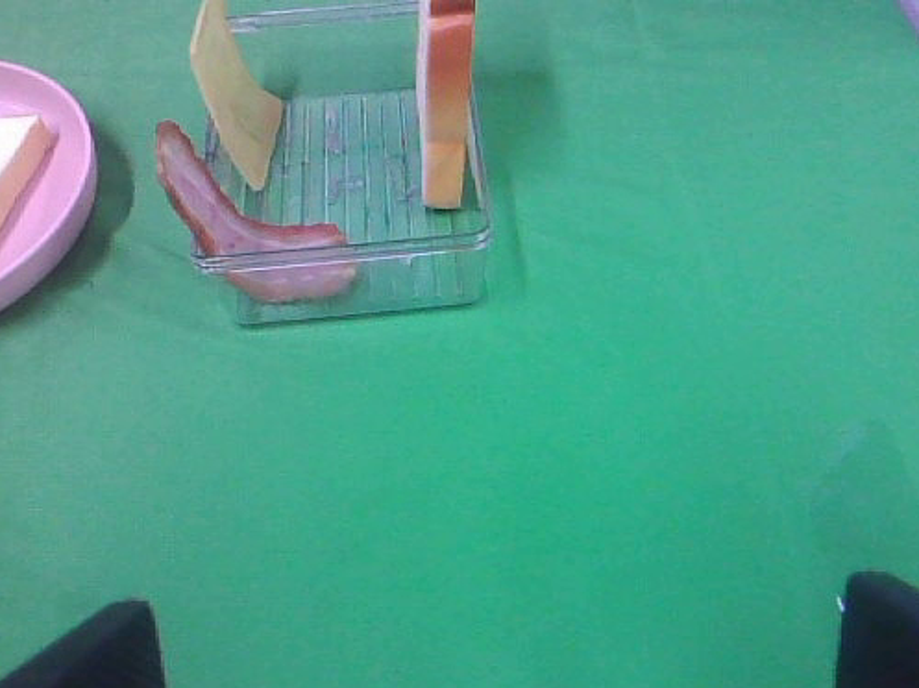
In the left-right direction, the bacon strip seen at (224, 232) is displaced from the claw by one hundred twelve millimetres to the left.
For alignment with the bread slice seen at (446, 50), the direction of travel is left.
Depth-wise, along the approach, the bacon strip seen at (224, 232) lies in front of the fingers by three hundred twenty-three millimetres.
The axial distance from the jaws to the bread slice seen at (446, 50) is three hundred thirty-seven millimetres.
